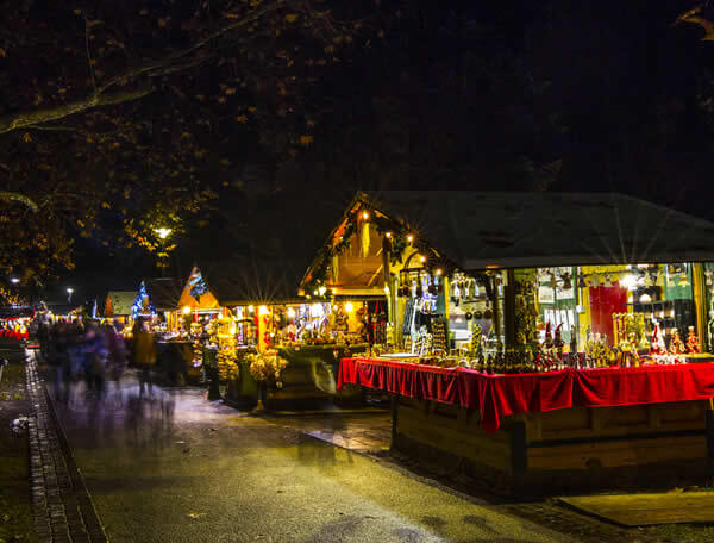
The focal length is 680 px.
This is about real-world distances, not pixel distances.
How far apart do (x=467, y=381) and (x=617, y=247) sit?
2.69 meters

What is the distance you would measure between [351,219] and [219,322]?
1281cm

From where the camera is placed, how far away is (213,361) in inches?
814

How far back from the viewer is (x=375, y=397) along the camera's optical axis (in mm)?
17875

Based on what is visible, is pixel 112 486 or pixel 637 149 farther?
pixel 637 149

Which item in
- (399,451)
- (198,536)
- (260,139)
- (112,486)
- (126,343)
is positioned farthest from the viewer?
(260,139)

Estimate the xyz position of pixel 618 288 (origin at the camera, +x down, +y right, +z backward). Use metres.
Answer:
(0.27, 4.04, -10.59)

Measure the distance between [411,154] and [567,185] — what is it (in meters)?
7.72

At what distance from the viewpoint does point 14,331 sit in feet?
193

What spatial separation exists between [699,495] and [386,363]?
477cm

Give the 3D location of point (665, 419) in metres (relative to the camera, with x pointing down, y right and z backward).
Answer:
(1.93, 4.03, -8.94)

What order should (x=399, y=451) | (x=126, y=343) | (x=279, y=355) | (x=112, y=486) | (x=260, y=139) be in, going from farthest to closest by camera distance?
(x=260, y=139) > (x=126, y=343) > (x=279, y=355) > (x=399, y=451) > (x=112, y=486)

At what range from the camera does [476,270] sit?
8891mm

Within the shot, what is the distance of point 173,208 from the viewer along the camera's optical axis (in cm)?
1323

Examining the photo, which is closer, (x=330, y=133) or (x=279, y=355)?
(x=279, y=355)

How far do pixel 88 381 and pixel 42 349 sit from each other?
26.6 meters

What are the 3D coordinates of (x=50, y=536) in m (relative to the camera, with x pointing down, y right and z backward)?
(2.70, -3.13, -6.99)

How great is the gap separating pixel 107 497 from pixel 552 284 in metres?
6.74

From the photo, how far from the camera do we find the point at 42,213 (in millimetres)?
13578

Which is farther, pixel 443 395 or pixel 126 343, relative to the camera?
pixel 126 343

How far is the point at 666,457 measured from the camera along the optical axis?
8.86 meters

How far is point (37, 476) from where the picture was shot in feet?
32.7

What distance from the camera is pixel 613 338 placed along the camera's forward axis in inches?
404
